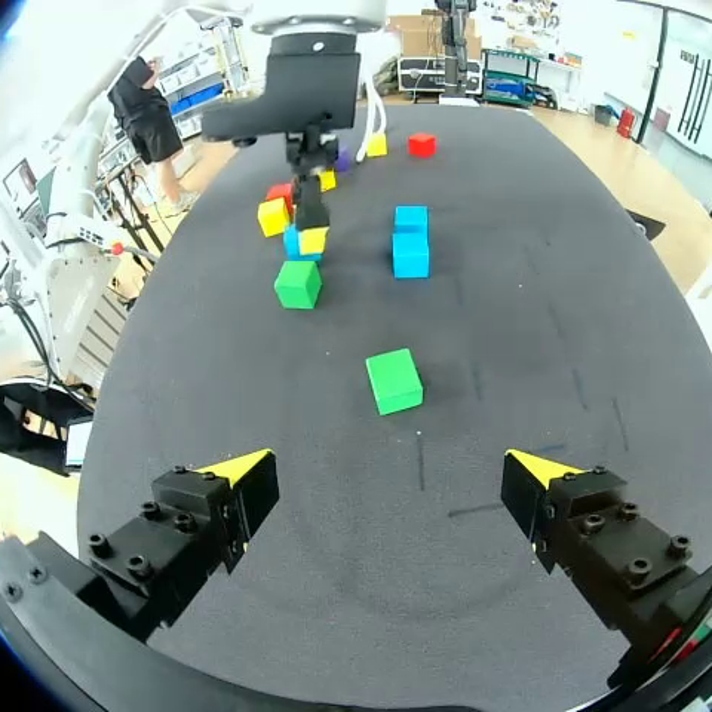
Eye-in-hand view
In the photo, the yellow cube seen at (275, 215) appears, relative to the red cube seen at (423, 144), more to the left.
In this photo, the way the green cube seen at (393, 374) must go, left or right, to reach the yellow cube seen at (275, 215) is left.
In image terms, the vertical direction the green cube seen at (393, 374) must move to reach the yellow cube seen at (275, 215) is up.
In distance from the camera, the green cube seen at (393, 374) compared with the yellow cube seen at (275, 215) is closer.
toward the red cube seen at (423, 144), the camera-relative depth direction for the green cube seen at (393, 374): farther
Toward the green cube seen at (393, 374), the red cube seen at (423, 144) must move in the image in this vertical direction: down.
